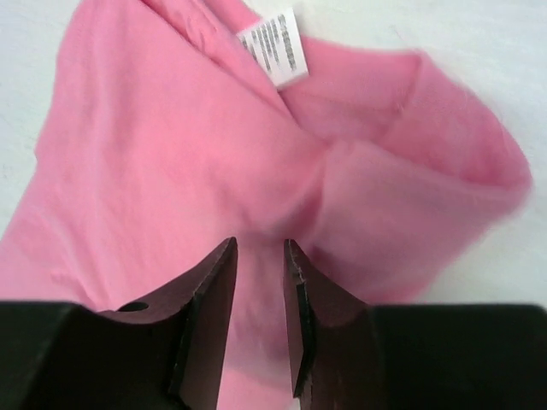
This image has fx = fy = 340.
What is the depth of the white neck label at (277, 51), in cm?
16.5
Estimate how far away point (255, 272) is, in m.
0.166
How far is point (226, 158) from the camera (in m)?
0.169
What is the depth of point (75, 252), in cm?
22.7
